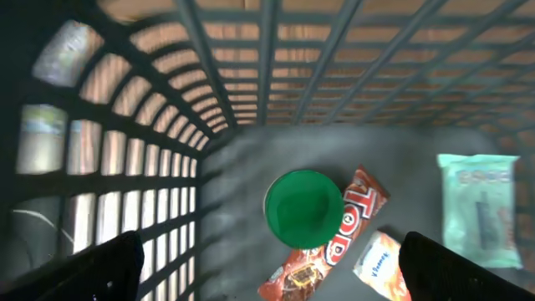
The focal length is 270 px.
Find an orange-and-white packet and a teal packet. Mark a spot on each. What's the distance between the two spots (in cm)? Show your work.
Orange-and-white packet: pixel (380, 263), depth ≈ 27.2 cm
Teal packet: pixel (476, 208), depth ≈ 28.7 cm
Gap across the image ≈ 12.2 cm
Depth gap = 28.7 − 27.2 = 1.5 cm
Distance = √(gap across the image² + depth gap²) = √(12.2² + 1.5²) = 12.3 cm
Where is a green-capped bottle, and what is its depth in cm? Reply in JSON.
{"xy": [304, 207], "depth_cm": 21.9}
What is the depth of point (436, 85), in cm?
20.1
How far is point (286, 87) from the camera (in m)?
0.199
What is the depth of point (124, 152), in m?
0.152
